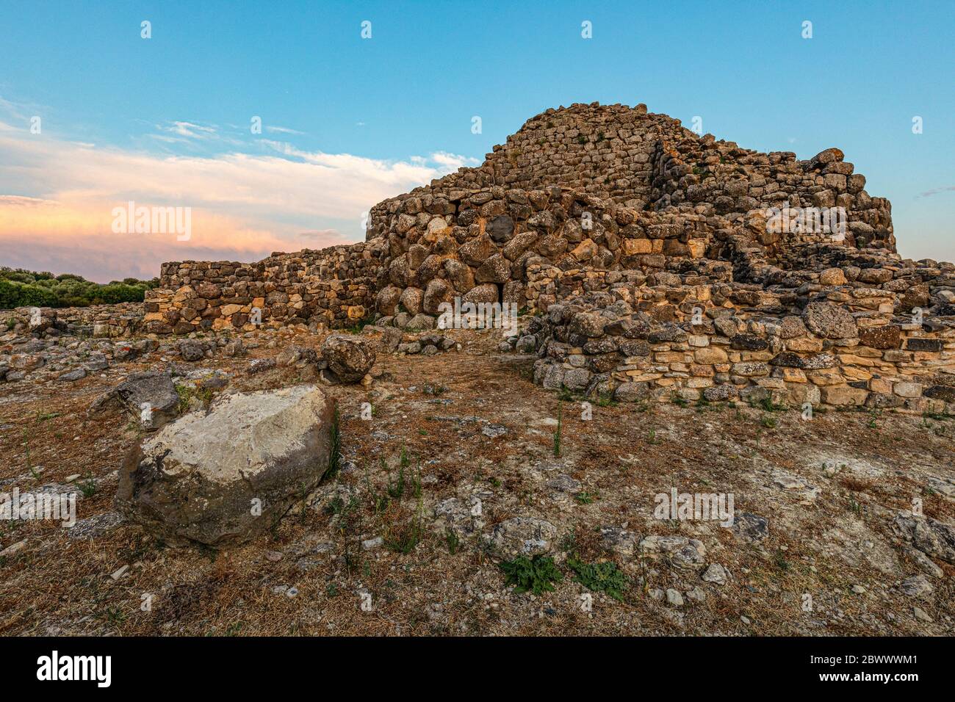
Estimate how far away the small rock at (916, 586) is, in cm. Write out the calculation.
Edge pixels: (900, 587), (933, 587)
True size ≈ 21.3 cm
Size in the image = 933 - 900 = 33 px
Focal length ≈ 400 px
Distance from the camera = focal length * true size / size in the image = 400 * 21.3 / 33 = 258.2 cm
